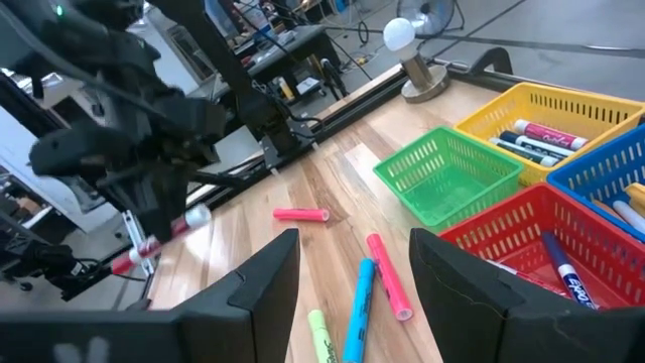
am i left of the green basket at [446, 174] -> Yes
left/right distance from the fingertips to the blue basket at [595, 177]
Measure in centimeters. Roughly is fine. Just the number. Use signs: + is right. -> 24
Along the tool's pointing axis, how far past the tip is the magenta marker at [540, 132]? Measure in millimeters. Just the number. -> 293
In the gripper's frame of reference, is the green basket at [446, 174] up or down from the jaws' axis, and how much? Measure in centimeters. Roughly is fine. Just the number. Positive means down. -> 9
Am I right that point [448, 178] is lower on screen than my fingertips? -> No
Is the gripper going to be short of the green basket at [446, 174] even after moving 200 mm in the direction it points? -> Yes
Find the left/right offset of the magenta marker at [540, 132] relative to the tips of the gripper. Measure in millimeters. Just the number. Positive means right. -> 251
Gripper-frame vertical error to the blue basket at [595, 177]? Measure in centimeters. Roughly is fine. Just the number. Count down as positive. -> 4
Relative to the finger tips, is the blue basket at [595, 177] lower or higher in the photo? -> Higher
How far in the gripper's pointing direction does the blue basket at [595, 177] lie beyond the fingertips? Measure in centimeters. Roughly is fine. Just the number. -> 18
